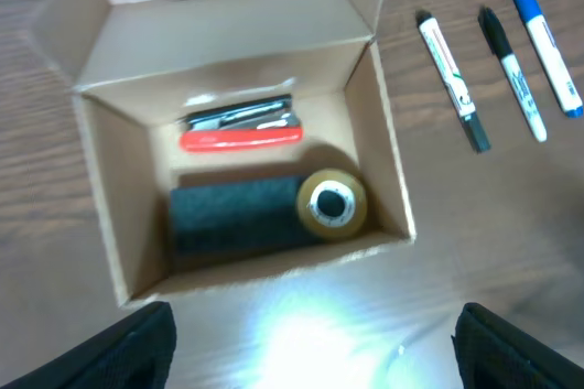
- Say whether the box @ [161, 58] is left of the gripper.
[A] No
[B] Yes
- [B] Yes
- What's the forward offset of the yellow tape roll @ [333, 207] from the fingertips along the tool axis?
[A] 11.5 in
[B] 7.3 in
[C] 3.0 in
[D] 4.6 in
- [B] 7.3 in
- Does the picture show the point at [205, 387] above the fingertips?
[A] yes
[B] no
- [B] no
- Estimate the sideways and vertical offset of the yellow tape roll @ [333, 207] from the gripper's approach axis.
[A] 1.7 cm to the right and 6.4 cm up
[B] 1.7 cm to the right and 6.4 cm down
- [B] 1.7 cm to the right and 6.4 cm down
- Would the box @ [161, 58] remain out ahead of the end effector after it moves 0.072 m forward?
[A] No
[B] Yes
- [B] Yes
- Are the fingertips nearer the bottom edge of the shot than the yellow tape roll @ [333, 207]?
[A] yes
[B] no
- [A] yes
